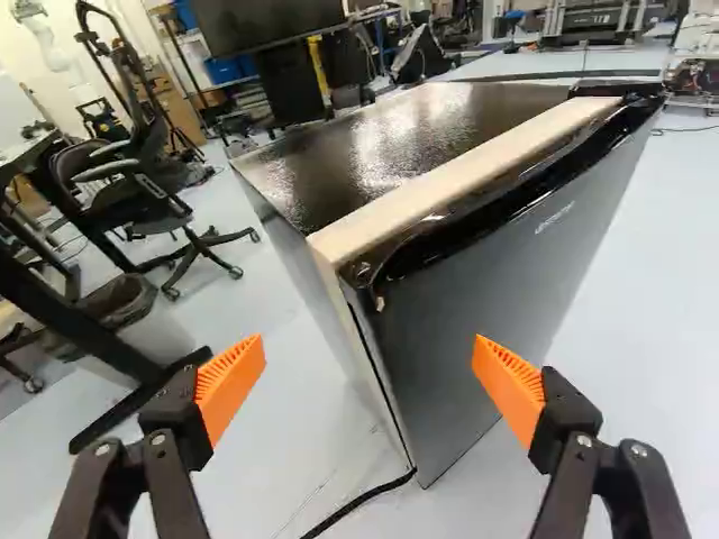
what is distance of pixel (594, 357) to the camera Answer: Around 86.0 centimeters
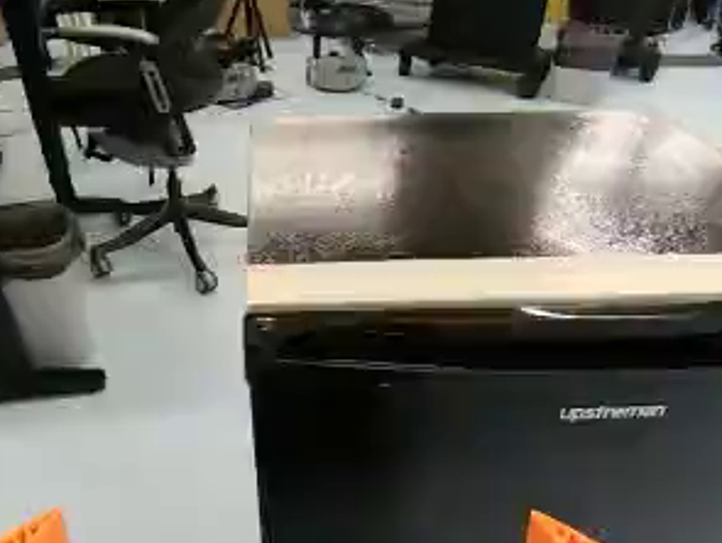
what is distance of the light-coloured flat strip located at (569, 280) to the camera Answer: Around 40.2 centimeters
